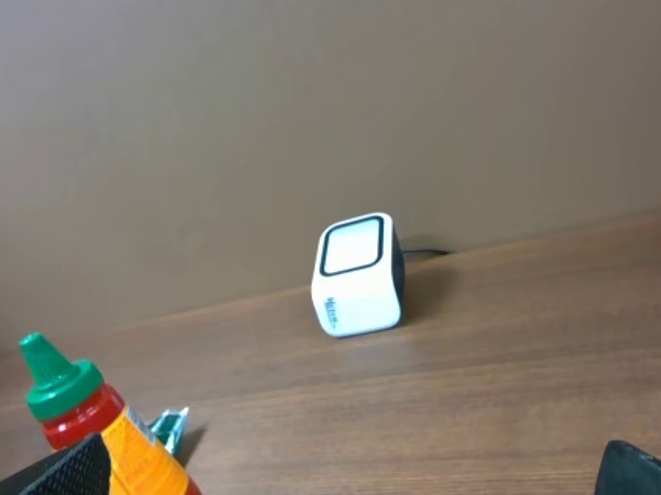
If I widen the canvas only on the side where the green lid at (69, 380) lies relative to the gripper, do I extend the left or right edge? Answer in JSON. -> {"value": "left"}
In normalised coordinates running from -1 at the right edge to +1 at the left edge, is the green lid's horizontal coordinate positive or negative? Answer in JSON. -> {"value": "positive"}
